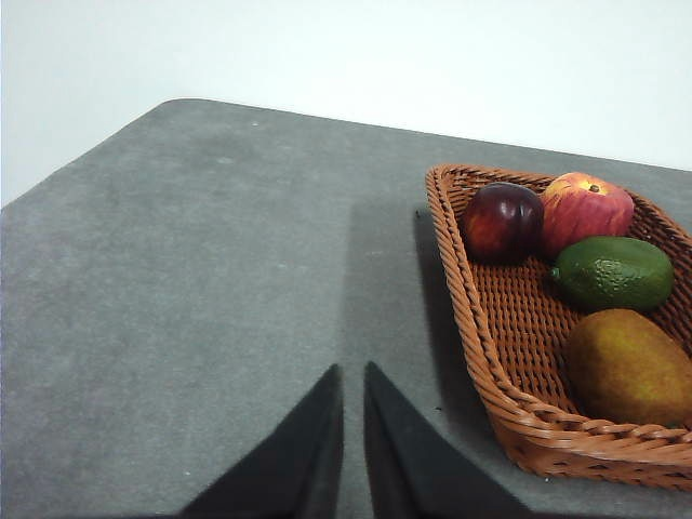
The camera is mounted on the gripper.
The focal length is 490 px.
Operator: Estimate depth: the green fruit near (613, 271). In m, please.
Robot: I'd estimate 0.329m.
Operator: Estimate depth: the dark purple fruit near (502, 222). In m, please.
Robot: I'd estimate 0.363m.
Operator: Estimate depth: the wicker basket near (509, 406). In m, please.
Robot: I'd estimate 0.200m.
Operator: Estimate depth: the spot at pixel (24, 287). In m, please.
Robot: I'd estimate 0.311m.
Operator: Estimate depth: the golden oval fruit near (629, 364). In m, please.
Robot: I'd estimate 0.248m.
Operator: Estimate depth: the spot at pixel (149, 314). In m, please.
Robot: I'd estimate 0.306m.
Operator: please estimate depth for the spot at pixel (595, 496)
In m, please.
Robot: Depth: 0.239m.
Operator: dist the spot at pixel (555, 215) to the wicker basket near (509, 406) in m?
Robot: ~0.222m
